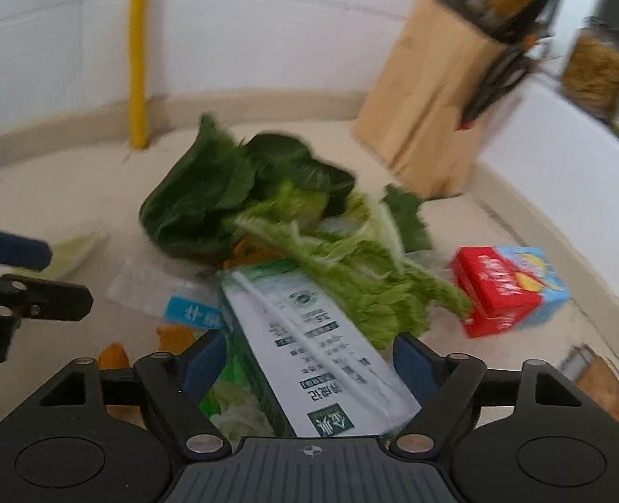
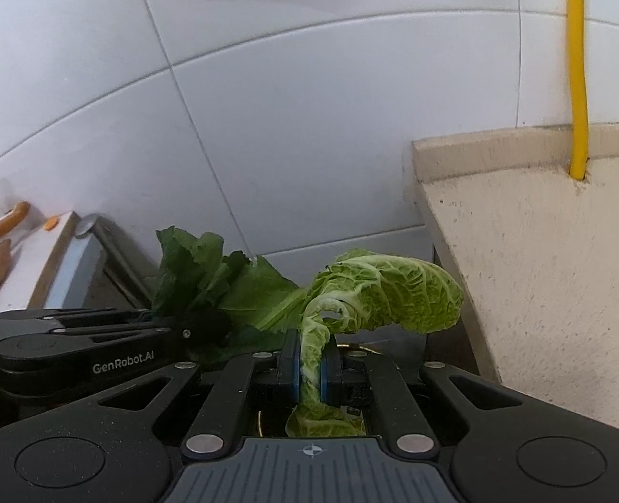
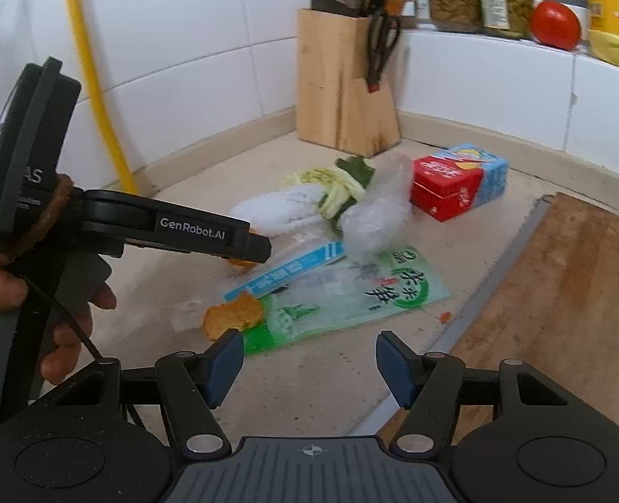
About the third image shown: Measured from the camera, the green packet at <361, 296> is 26.4 centimetres away.
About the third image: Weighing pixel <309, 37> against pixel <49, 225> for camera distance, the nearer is pixel <49, 225>.
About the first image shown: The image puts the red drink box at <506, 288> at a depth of 24.8 centimetres.
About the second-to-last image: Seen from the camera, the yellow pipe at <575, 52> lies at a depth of 23.6 centimetres.
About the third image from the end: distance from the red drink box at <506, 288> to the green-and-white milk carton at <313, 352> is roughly 17.8 centimetres
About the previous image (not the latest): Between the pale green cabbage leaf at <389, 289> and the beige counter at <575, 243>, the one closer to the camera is the pale green cabbage leaf.
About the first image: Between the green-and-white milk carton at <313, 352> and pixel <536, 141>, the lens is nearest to the green-and-white milk carton at <313, 352>.
